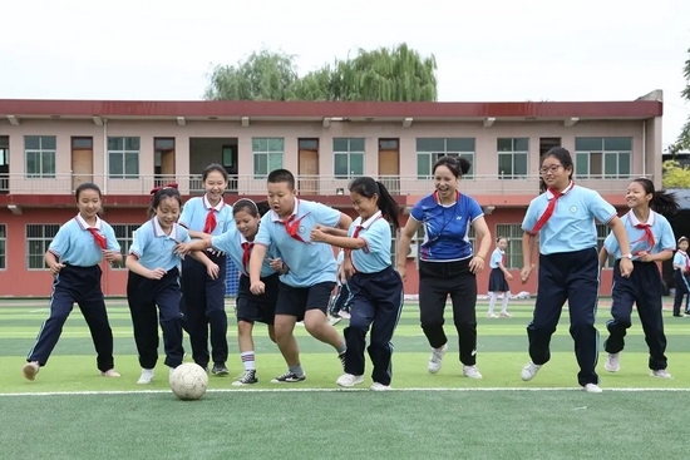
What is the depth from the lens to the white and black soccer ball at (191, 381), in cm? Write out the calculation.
Edges: (169, 381), (208, 381)
Physical size across the line of sight ~ 27.1 cm
Size in the image = 208 - 169 = 39 px
Focal length ~ 990 px
Depth = focal length * physical size / size in the image = 990 * 27.1 / 39 = 687.9 cm
